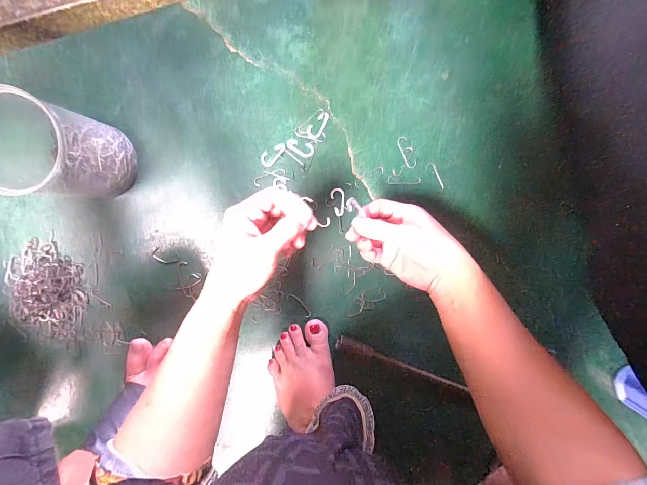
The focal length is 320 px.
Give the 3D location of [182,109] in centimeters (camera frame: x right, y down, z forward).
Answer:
(-18.9, -17.8, 42.7)

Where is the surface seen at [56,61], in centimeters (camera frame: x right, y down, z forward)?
(-34.7, -23.5, 41.5)

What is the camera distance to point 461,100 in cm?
41.5

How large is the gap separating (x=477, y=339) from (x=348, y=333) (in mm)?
199

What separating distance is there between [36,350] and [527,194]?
70.7 centimetres

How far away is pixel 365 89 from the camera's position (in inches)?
16.40

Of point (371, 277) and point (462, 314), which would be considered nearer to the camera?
point (462, 314)

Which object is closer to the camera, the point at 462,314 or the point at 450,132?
the point at 462,314

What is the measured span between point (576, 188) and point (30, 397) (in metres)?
0.768

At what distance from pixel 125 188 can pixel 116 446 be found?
0.309 meters

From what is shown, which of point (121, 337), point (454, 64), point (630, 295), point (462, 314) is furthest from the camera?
point (121, 337)

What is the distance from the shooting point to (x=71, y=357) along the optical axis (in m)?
0.456

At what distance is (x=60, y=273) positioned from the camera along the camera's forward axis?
439 mm

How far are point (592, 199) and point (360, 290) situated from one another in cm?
28.1

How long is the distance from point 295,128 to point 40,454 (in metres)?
0.434

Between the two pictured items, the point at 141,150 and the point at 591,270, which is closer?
the point at 591,270

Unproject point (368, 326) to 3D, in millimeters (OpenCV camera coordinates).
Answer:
(63, 117, 445)

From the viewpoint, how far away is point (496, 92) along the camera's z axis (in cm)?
40.5

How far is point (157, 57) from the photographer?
420mm

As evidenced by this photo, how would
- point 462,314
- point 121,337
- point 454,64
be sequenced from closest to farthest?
point 462,314 → point 454,64 → point 121,337

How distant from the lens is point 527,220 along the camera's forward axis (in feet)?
1.336

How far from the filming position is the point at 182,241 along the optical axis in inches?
17.27

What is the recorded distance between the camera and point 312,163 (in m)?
0.426
